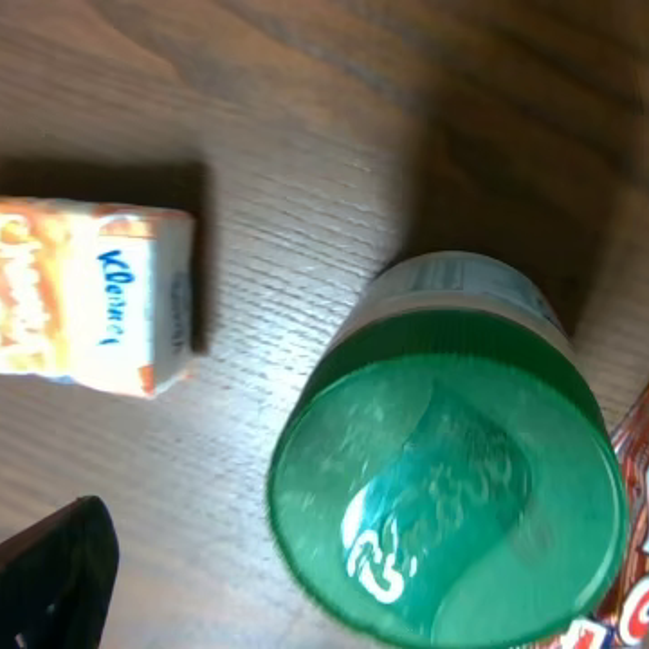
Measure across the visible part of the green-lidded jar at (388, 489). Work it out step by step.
Physical span ≈ 6.4 cm
Opposite edges: (276, 541), (592, 396)
Span in the image = √((592 - 276)² + (541 - 396)²) = 348 px
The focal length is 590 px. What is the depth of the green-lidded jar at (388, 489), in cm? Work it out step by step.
Distance = focal length × physical span / span in the image = 590 × 6.4 / 348 = 10.9 cm
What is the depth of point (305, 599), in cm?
22.4
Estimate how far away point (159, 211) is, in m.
0.163
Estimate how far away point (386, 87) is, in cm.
16.1
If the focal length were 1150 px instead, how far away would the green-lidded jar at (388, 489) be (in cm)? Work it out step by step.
Distance = focal length × physical span / span in the image = 1150 × 6.4 / 348 = 21.1 cm
